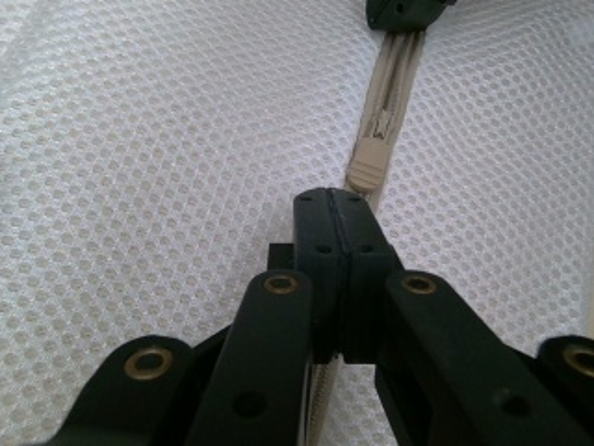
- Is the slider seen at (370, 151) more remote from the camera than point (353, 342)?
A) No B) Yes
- B
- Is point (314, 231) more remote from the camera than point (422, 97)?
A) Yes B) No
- B
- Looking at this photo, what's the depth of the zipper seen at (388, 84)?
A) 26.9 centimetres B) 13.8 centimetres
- B
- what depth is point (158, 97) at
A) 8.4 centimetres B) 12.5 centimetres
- B
